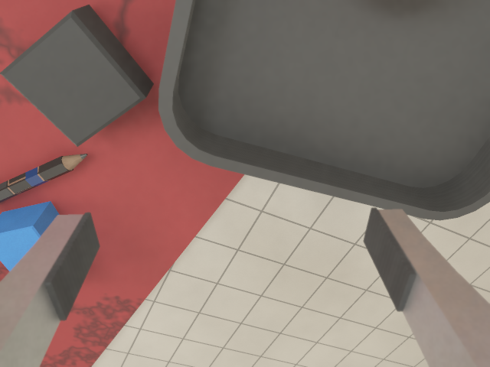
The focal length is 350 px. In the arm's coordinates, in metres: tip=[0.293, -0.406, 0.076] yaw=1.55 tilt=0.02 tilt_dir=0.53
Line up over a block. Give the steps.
Block: at (79, 76)
Spot straight below the gripper: (229, 121)
Error right in the image: about -0.055 m
Error up in the image: about 0.026 m
Image right, in the arm's axes = (cos(yaw), sin(yaw)) = (cos(1.55), sin(1.55)) = (0.021, 1.000)
Image up, in the arm's axes = (-sin(yaw), cos(yaw)) = (-1.000, 0.021)
Move = error right * image right + error up * image up = -0.055 * (0.021, 1.000) + 0.026 * (-1.000, 0.021) = (-0.027, -0.054) m
Target = tip + move = (0.293, -0.406) + (-0.027, -0.054) = (0.266, -0.460) m
Distance to move = sqrt((-0.027)^2 + (-0.054)^2) = 0.060 m
Lined up before the move (within 0.02 m)? 0.060 >= 0.02, so no
